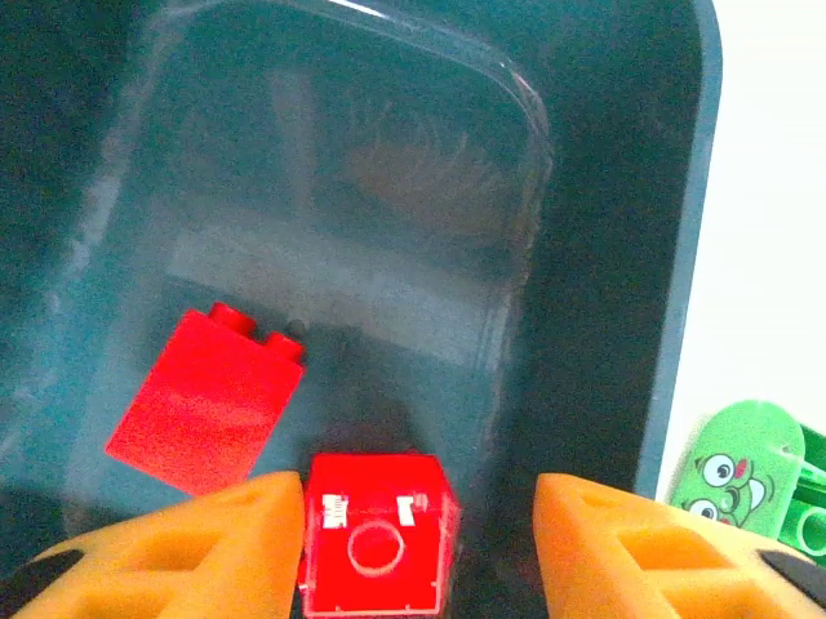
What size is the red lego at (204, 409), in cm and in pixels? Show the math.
Physical size ~ 4.5 cm
Endpoints: (165, 481), (253, 322)
Size in pixels = sqrt((253 - 165)**2 + (481 - 322)**2) = 182 px
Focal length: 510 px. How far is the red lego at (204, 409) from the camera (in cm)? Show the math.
Depth = focal length * physical size / size in pixels = 510 * 4.5 / 182 = 12.6 cm
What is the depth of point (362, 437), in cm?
15.8
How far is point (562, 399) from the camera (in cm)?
13.9
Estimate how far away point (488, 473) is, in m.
0.16
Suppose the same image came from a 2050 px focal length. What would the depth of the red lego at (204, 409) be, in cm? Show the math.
Depth = focal length * physical size / size in pixels = 2050 * 4.5 / 182 = 50.7 cm
